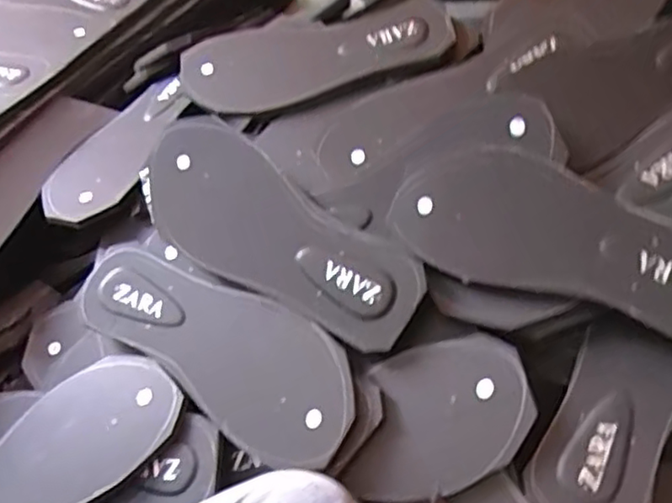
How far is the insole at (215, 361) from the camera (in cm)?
50.6
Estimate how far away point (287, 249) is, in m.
0.50
